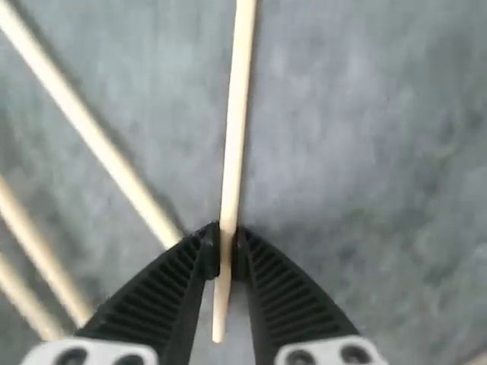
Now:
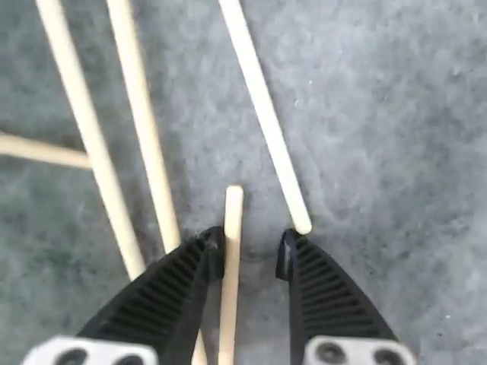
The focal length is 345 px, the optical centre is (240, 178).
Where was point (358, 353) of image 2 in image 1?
on the gripper
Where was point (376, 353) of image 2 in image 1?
on the gripper
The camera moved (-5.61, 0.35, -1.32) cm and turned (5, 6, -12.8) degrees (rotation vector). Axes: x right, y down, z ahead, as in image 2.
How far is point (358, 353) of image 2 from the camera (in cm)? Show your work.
Same point in image 1: it moves with the camera, so can't triangulate
Depth by eye ≈ 7.4 cm
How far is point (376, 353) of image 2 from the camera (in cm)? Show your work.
Same point in image 1: it moves with the camera, so can't triangulate
Depth by eye ≈ 7.5 cm
